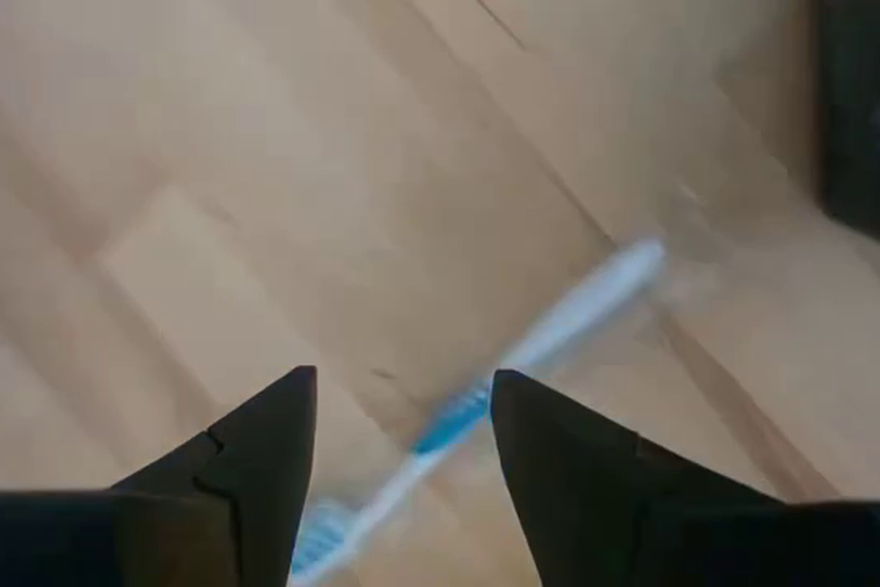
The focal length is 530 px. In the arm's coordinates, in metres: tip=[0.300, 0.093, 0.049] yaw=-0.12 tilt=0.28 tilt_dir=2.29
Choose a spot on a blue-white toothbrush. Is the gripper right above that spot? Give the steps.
Blue-white toothbrush: at (334, 530)
Spot straight below the gripper: (440, 323)
Offset right in the picture: about -0.033 m
Offset up in the picture: about -0.074 m
Picture right, in the arm's axes = (cos(yaw), sin(yaw)) = (cos(-0.12), sin(-0.12)) = (0.993, -0.120)
Picture up, in the arm's axes = (-sin(yaw), cos(yaw)) = (0.120, 0.993)
Move = offset right * picture right + offset up * picture up = -0.033 * (0.993, -0.120) + (-0.074) * (0.120, 0.993) = (-0.042, -0.070) m
Goal = tip + move = (0.300, 0.093) + (-0.042, -0.070) = (0.258, 0.023) m
Length of the move = sqrt((-0.042)^2 + (-0.070)^2) = 0.082 m
Lined up (within 0.02 m)? 0.082 >= 0.02, so no
